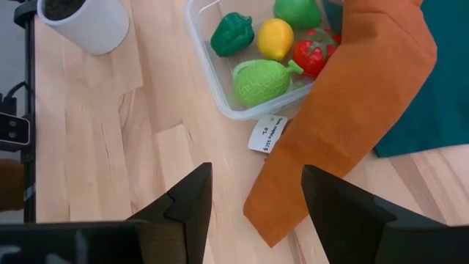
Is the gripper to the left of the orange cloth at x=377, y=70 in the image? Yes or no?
Yes.
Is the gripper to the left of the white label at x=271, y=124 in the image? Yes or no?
Yes.
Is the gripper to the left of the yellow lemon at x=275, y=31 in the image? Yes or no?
Yes.
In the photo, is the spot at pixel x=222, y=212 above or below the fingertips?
Below.
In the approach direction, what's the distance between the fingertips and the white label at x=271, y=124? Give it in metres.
0.169m.
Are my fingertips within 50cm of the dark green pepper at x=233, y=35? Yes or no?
Yes.
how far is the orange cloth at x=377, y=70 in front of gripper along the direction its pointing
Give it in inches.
4.1in.
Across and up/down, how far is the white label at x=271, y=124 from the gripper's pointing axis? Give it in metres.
0.035m right / 0.031m down.
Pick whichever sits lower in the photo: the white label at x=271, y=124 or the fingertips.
The fingertips.
